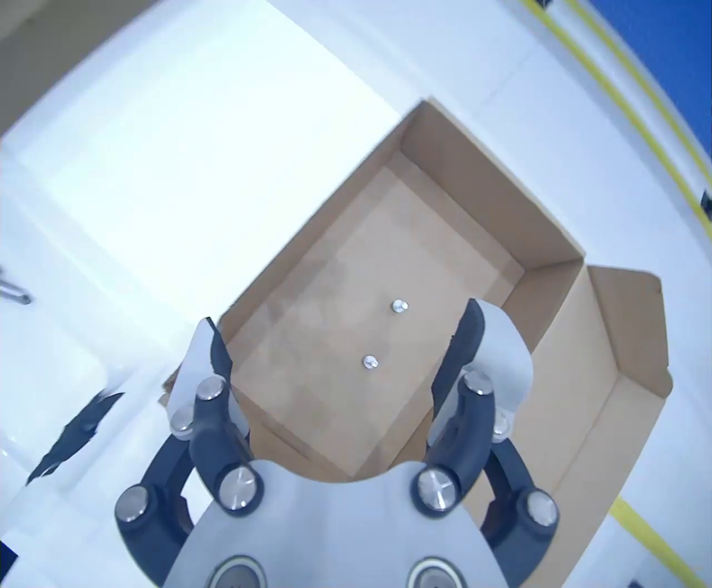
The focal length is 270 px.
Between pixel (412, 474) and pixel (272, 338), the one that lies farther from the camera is pixel (272, 338).
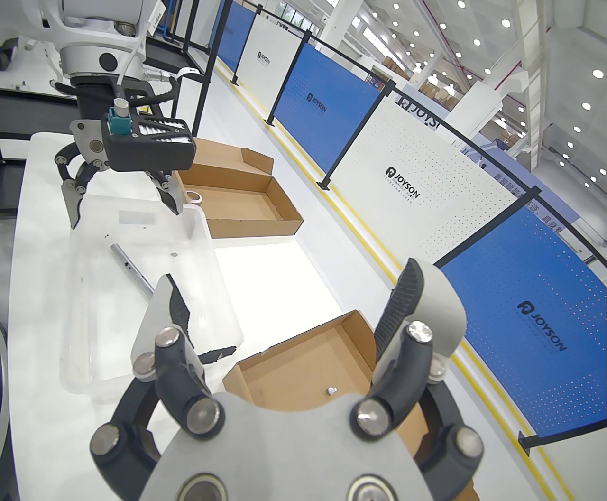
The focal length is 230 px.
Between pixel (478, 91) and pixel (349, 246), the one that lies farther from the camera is pixel (478, 91).
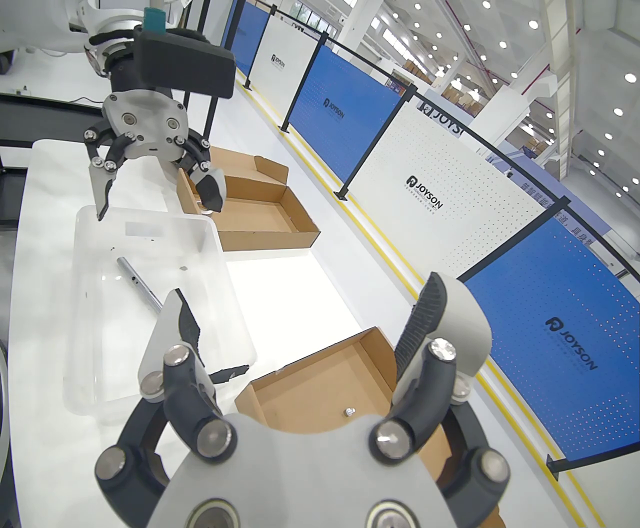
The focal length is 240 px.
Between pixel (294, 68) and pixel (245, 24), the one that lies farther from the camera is pixel (245, 24).
